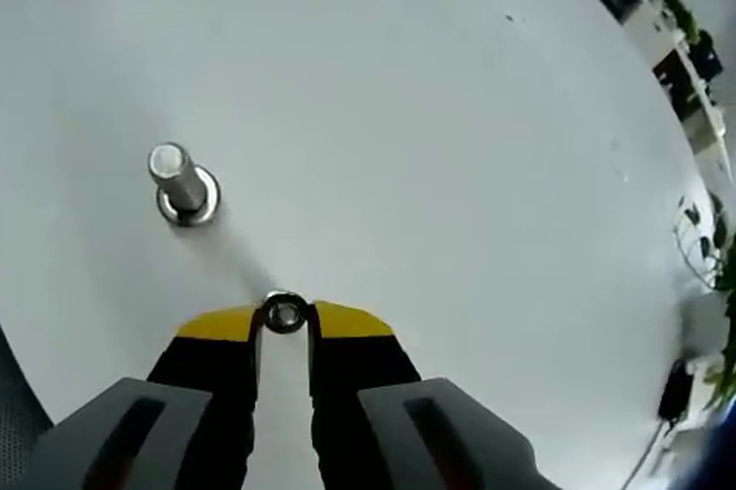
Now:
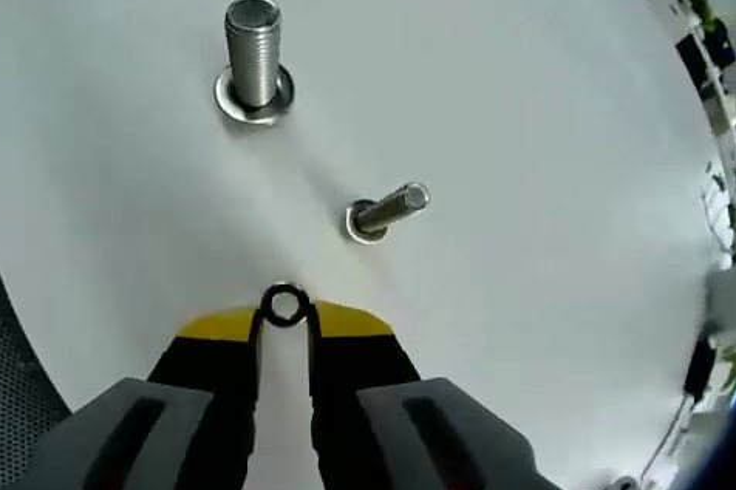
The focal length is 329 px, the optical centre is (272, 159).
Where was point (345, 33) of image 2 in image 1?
[276, 130]
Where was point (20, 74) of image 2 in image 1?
[6, 155]
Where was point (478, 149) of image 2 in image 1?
[394, 235]
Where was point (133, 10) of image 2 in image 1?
[97, 103]
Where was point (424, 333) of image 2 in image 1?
hidden
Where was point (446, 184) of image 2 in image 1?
[357, 270]
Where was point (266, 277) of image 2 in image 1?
hidden
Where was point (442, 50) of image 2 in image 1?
[371, 138]
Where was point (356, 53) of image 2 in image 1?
[284, 150]
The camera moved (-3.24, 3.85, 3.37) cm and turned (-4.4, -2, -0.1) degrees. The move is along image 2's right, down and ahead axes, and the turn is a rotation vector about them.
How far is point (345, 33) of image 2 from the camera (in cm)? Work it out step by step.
Match in image 1: (276, 130)
Lens distortion: too large to triangulate
Estimated depth ~ 17.9 cm
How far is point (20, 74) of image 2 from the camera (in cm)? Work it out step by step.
Match in image 1: (6, 155)
Lens distortion: too large to triangulate
Estimated depth ~ 16.8 cm
